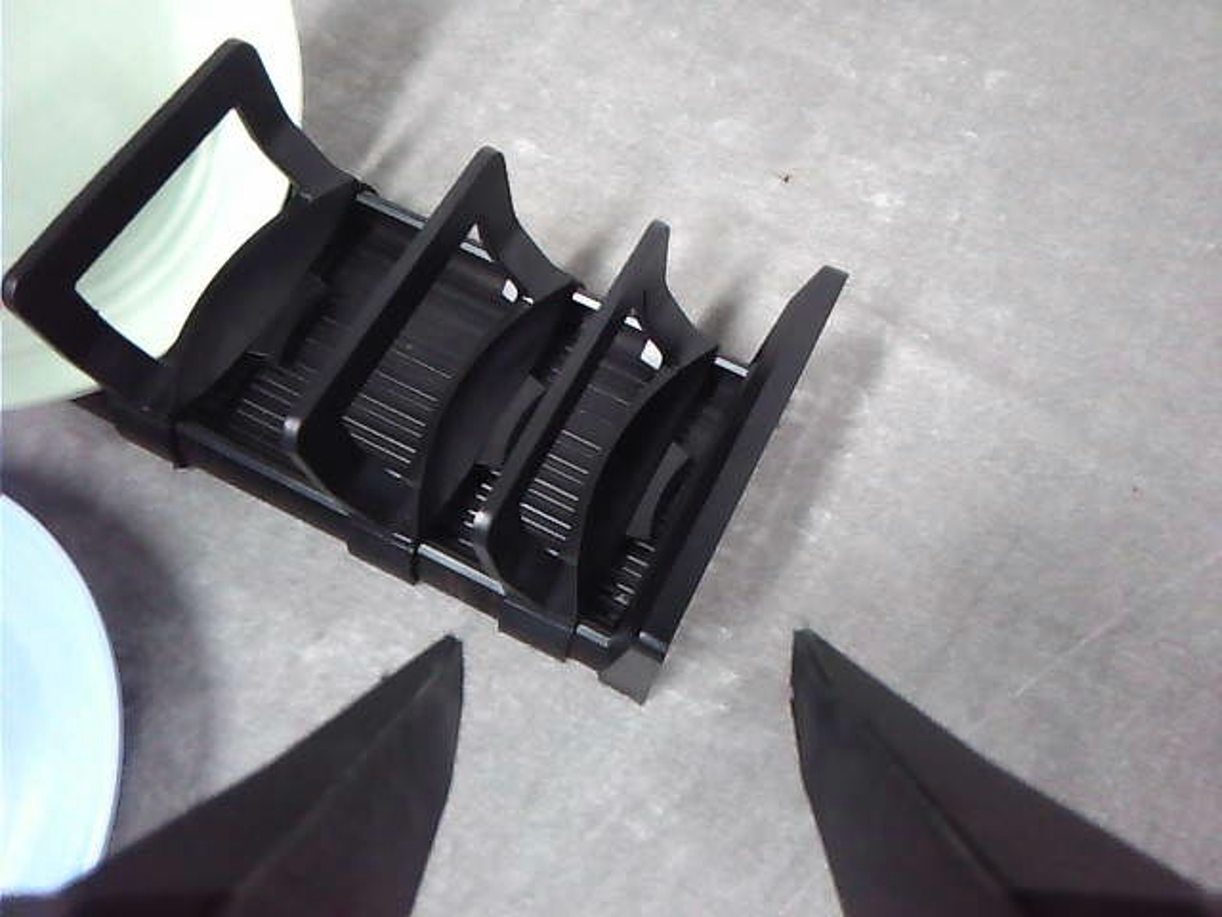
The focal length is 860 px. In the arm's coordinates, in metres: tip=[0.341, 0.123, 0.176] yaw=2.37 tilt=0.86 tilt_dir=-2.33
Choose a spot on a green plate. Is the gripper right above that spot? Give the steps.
Green plate: at (62, 111)
Going straight down, the gripper lands at: (629, 791)
Gap right in the picture ~ -0.209 m
Gap up in the picture ~ 0.225 m
Picture right, in the arm's axes = (cos(yaw), sin(yaw)) = (cos(2.37), sin(2.37)) = (-0.717, 0.697)
Picture up, in the arm's axes = (-sin(yaw), cos(yaw)) = (-0.697, -0.717)
Move = gap right * picture right + gap up * picture up = -0.209 * (-0.717, 0.697) + 0.225 * (-0.697, -0.717) = (-0.007, -0.307) m
New position = tip + move = (0.341, 0.123) + (-0.007, -0.307) = (0.334, -0.184) m
Distance to move = sqrt((-0.007)**2 + (-0.307)**2) = 0.307 m
Lined up (within 0.02 m)? 0.307 >= 0.02, so no
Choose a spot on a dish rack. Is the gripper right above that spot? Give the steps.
Dish rack: at (459, 430)
Going straight down, the gripper lands at: (629, 791)
Gap right in the picture ~ -0.054 m
Gap up in the picture ~ 0.098 m
Picture right, in the arm's axes = (cos(yaw), sin(yaw)) = (cos(2.37), sin(2.37)) = (-0.717, 0.697)
Picture up, in the arm's axes = (-sin(yaw), cos(yaw)) = (-0.697, -0.717)
Move = gap right * picture right + gap up * picture up = -0.054 * (-0.717, 0.697) + 0.098 * (-0.697, -0.717) = (-0.030, -0.108) m
New position = tip + move = (0.341, 0.123) + (-0.030, -0.108) = (0.311, 0.015) m
Distance to move = sqrt((-0.030)**2 + (-0.108)**2) = 0.112 m
Lined up (within 0.02 m)? 0.112 >= 0.02, so no
